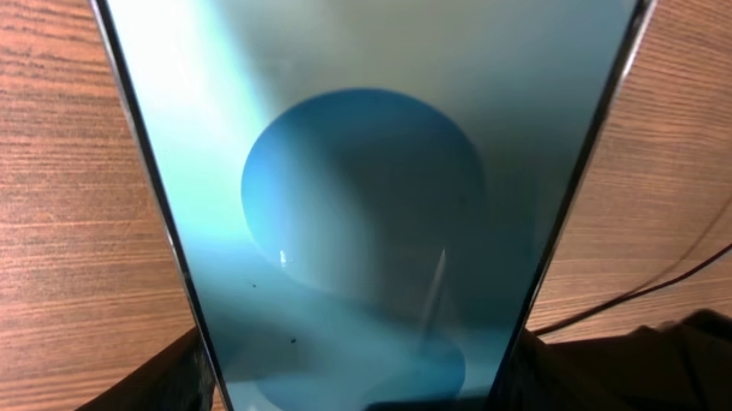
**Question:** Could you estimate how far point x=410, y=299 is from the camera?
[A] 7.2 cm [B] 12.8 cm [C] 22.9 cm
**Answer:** A

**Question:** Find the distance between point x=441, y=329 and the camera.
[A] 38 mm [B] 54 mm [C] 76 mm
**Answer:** C

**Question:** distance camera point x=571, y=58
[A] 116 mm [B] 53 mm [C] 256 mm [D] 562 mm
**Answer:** B

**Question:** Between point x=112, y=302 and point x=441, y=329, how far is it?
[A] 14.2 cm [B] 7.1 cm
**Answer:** A

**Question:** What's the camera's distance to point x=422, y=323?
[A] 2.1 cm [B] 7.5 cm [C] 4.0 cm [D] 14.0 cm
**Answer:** B

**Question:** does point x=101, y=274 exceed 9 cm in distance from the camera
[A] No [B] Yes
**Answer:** B

